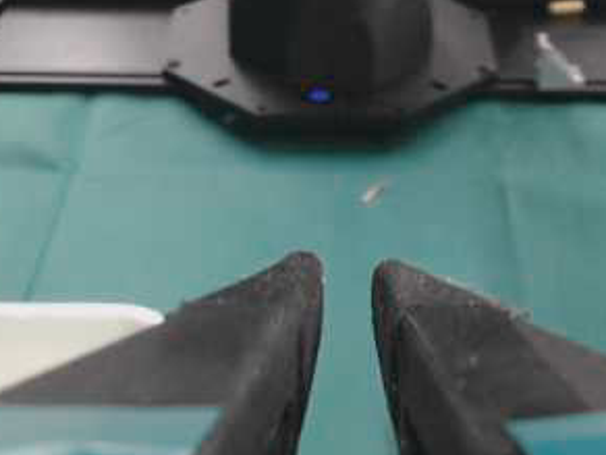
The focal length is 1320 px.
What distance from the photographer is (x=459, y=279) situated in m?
0.66

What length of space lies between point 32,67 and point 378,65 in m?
0.23

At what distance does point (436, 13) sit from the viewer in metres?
0.90

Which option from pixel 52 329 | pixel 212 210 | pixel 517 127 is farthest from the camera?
pixel 517 127

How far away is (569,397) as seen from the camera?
0.10 m

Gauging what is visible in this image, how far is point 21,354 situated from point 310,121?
0.899ft

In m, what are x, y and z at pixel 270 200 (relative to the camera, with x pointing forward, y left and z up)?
(0.728, 0.018, 0.015)

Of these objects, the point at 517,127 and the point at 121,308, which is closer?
the point at 121,308

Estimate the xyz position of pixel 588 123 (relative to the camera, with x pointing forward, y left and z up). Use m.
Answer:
(0.806, -0.174, 0.063)

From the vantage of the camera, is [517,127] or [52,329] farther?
[517,127]

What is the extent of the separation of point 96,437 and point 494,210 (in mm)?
633

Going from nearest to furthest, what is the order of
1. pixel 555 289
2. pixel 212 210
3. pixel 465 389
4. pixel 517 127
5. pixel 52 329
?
pixel 465 389 → pixel 52 329 → pixel 555 289 → pixel 212 210 → pixel 517 127

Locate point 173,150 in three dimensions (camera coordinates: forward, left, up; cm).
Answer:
(77.4, 7.6, 4.5)

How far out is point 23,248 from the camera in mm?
685

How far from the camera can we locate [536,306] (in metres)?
0.65

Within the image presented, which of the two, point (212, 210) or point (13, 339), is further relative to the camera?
point (212, 210)

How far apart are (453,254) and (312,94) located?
0.536 ft

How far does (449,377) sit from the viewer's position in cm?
11.3

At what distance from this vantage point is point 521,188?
741 millimetres

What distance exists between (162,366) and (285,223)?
1.944 ft

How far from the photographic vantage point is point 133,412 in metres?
0.10

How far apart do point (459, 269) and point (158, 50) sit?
0.31m

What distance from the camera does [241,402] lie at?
0.11 meters
